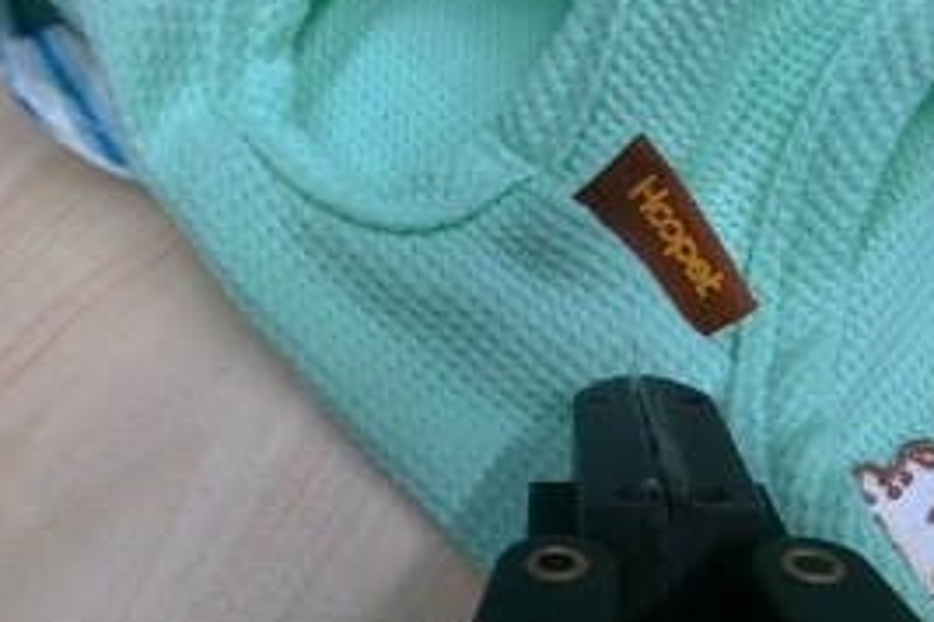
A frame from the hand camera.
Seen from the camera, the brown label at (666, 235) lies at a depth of 10.0 centimeters.
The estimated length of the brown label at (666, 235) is 2.6 centimeters.
